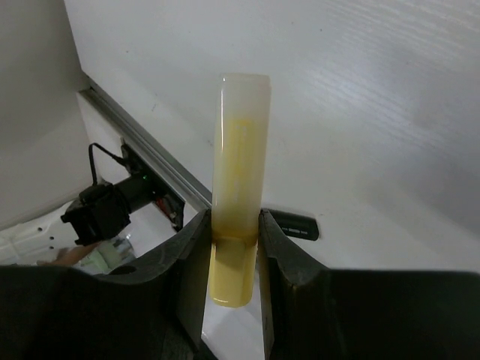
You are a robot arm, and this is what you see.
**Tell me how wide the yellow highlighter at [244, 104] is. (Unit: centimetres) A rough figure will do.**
2 cm.

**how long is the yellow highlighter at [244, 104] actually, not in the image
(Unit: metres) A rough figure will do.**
0.11 m.

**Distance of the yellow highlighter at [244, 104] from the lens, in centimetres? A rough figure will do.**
12 cm.

